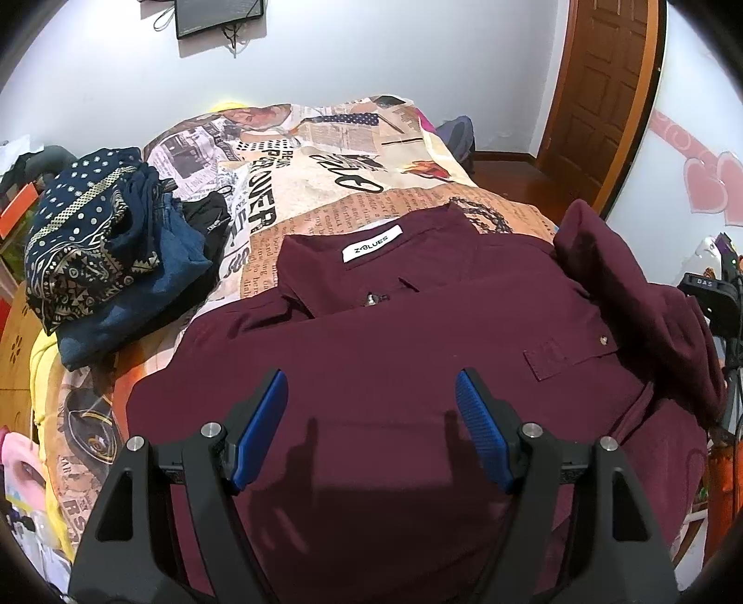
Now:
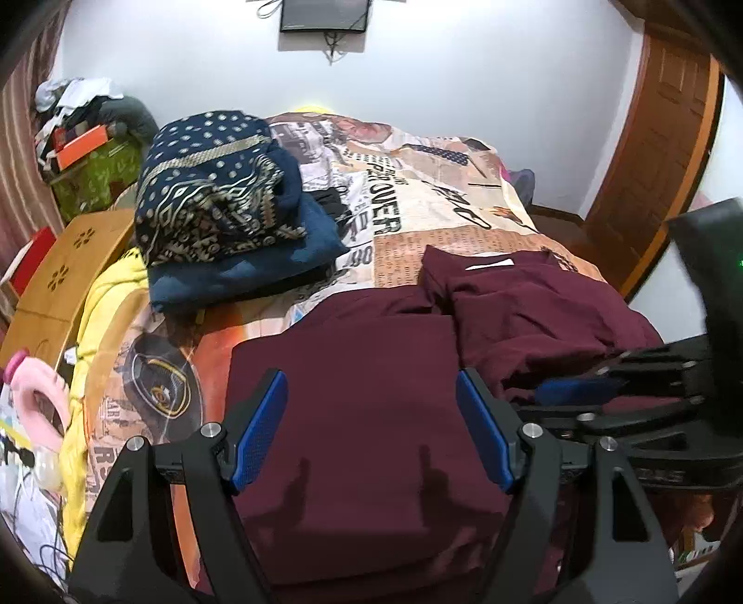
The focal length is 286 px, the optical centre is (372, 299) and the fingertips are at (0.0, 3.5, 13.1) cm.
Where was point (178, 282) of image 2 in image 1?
[73, 341]
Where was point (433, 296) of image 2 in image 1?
[285, 301]
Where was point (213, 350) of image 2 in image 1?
[123, 394]
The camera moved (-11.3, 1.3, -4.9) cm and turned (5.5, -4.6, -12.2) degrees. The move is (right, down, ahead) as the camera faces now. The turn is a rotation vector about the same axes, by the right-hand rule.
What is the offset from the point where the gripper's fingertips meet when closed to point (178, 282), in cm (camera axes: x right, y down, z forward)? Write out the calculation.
Match in image 1: (73, 341)
Lens distortion: too large to triangulate
Estimated depth ≈ 24.9 cm
Right of the camera ≈ -20.3 cm
Down from the camera ≈ -1.9 cm
Offset = (right, down, depth) - fingertips = (-20.3, -1.9, 24.9) - (0.0, 3.5, 13.1) = (-20.3, -5.4, 11.8) cm
Between the fingers? no
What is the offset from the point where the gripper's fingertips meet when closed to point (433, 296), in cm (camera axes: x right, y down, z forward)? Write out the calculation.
Match in image 1: (285, 301)
Lens distortion: small
With the camera's turn undone = (285, 301) rotated by (-5.5, 4.6, 12.2) degrees = (308, 312)
Shift in x = 308 - 433 = -125 px
Pixels from centre = 308 - 372 = -64 px
Depth = (focal length · move right - pixels from centre · move ahead) / shift = (286 · (-11.3) - (-64) · (-4.9)) / (-125) = (-3231.8 - 313.6) / (-125) = -3545.4 / (-125) = 28.4 cm
Right of the camera = (x - centre x) · depth / focal length = (433 - 372) · 28.4 / 286 = 6.1 cm
Down from the camera = (y - centre y) · depth / focal length = (296 - 299) · 28.4 / 286 = -0.3 cm
Offset = (right, down, depth) - fingertips = (6.1, -0.3, 28.4) - (0.0, 3.5, 13.1) = (6.1, -3.8, 15.3) cm
Between the fingers? no
